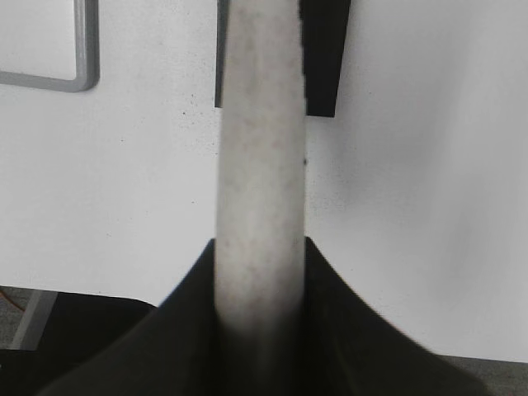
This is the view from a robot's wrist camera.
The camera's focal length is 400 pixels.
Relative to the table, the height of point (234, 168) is one hundred eighty-three millimetres.
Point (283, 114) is one hundred seventy-eight millimetres above the table.
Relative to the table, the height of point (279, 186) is one hundred eighty-six millimetres.
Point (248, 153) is one hundred eighty-three millimetres above the table.
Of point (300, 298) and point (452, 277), point (452, 277) is lower.
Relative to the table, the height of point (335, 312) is two hundred three millimetres.
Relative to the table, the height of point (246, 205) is one hundred eighty-eight millimetres.
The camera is two hundred sixty-eight millimetres above the table.
